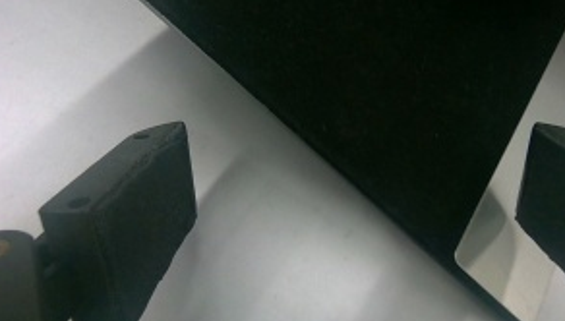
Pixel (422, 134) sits 0.093 m from the camera.
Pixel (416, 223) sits 0.102 m from the camera.
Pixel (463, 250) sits 0.101 m from the camera.
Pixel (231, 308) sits 0.097 m from the camera.
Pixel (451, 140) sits 0.096 m from the camera.
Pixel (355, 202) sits 0.111 m from the camera.
